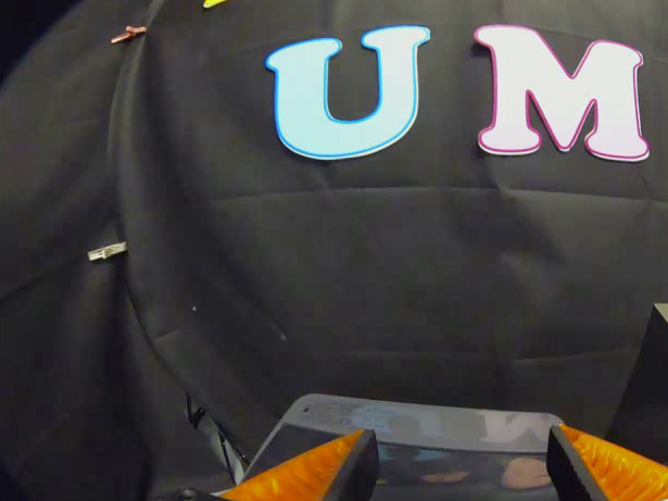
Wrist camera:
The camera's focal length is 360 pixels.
pixel <229, 302> distance from viewpoint ... 83.0 centimetres
distance pixel <455, 161> to pixel <229, 302> ... 61.2 centimetres
estimated depth of pixel <331, 322> ... 76.5 centimetres
distance pixel <399, 372> to pixel <175, 226> ... 66.5 centimetres
